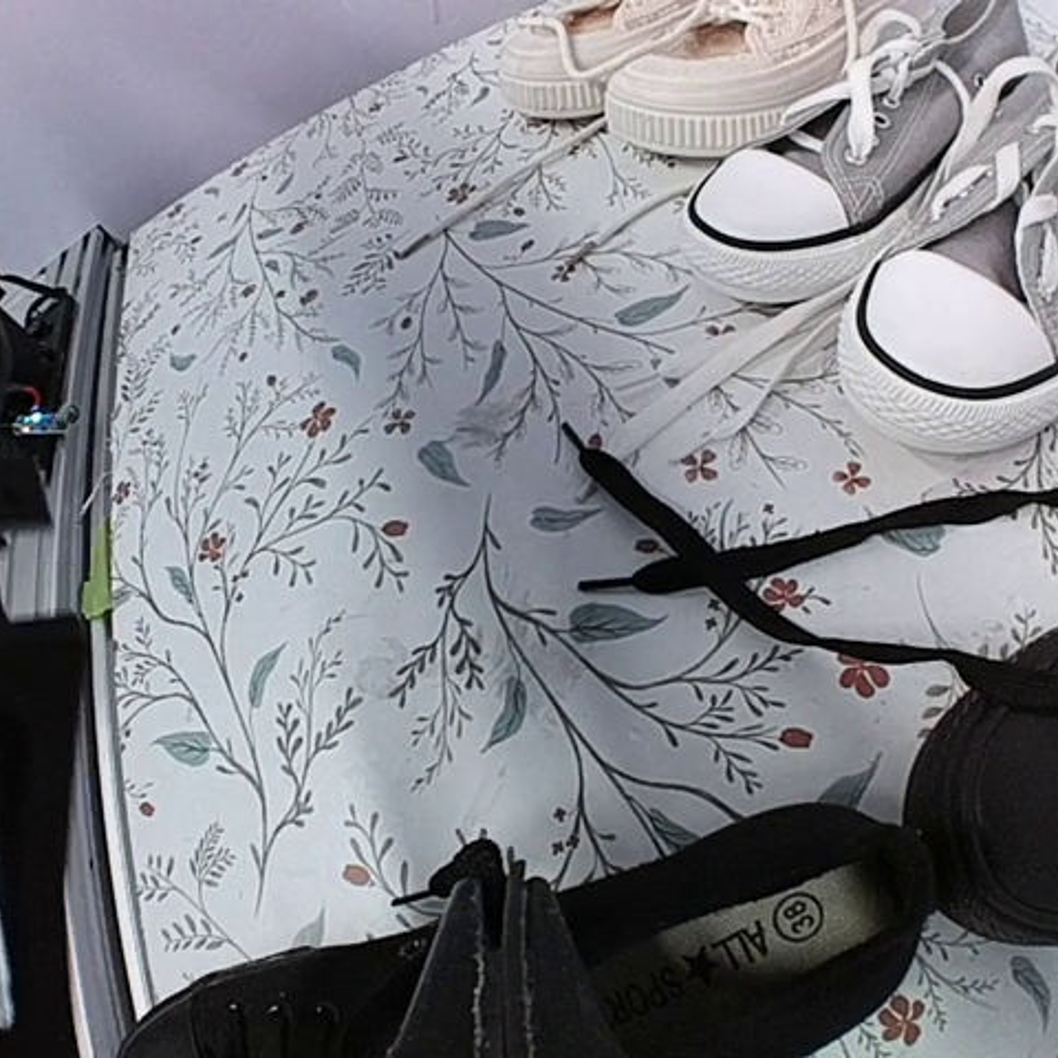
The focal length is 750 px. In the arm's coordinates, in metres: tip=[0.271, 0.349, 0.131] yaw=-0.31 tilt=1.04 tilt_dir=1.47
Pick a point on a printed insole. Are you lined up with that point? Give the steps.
Printed insole: pixel (671, 990)
Spot straight below the gripper: (610, 919)
Error right in the picture ~ 0.010 m
Error up in the picture ~ -0.019 m
Picture right, in the arm's axes = (cos(yaw), sin(yaw)) = (cos(-0.31), sin(-0.31)) = (0.952, -0.305)
Picture up, in the arm's axes = (-sin(yaw), cos(yaw)) = (0.305, 0.952)
Move = error right * picture right + error up * picture up = 0.010 * (0.952, -0.305) + (-0.019) * (0.305, 0.952) = (0.004, -0.021) m
Target = tip + move = (0.271, 0.349) + (0.004, -0.021) = (0.275, 0.328) m
Distance to move = sqrt(0.004**2 + (-0.021)**2) = 0.021 m
Lined up (within 0.02 m)? 0.021 >= 0.02, so no
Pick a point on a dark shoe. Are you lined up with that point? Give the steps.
Dark shoe: pixel (1056, 814)
Spot straight below the gripper: (610, 919)
Error right in the picture ~ 0.107 m
Error up in the picture ~ 0.005 m
Picture right, in the arm's axes = (cos(yaw), sin(yaw)) = (cos(-0.31), sin(-0.31)) = (0.952, -0.305)
Picture up, in the arm's axes = (-sin(yaw), cos(yaw)) = (0.305, 0.952)
Move = error right * picture right + error up * picture up = 0.107 * (0.952, -0.305) + 0.005 * (0.305, 0.952) = (0.103, -0.028) m
Target = tip + move = (0.271, 0.349) + (0.103, -0.028) = (0.374, 0.321) m
Distance to move = sqrt(0.103**2 + (-0.028)**2) = 0.107 m
Lined up (within 0.02 m)? 0.107 >= 0.02, so no
